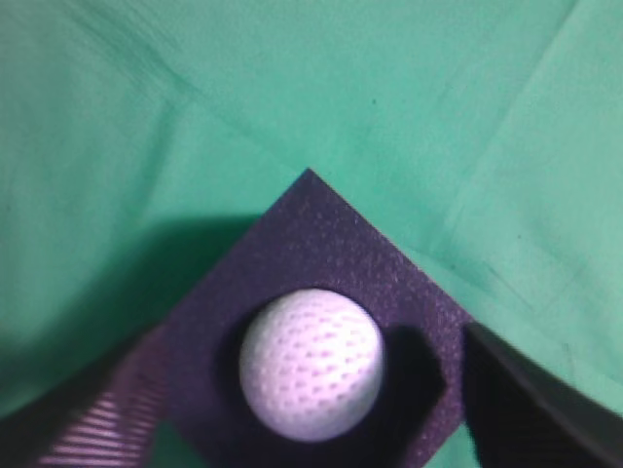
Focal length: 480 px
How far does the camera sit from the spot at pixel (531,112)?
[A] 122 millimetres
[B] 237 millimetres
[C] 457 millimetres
[B] 237 millimetres
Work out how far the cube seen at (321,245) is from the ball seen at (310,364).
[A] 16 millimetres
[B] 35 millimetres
[B] 35 millimetres
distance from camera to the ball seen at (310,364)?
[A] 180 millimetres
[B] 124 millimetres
[B] 124 millimetres
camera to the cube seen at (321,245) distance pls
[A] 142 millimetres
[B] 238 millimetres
[A] 142 millimetres
